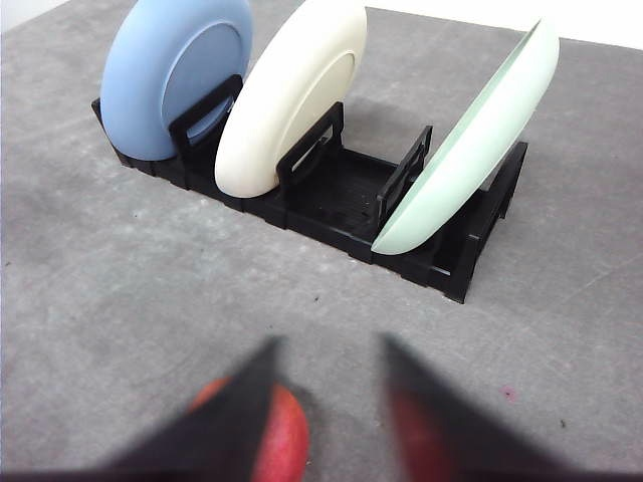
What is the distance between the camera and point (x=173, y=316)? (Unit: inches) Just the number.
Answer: 14.8
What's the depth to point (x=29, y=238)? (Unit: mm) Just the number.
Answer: 448
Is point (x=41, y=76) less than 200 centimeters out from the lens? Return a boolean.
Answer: true
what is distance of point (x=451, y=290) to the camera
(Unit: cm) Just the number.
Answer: 36.1
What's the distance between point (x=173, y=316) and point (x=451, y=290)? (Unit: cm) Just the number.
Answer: 22.7
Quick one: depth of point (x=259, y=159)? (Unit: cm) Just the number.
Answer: 34.7
